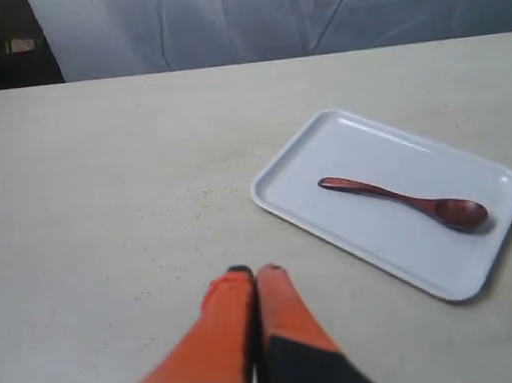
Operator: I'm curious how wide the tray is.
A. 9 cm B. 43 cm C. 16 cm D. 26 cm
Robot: D. 26 cm
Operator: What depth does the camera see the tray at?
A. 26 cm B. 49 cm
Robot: B. 49 cm
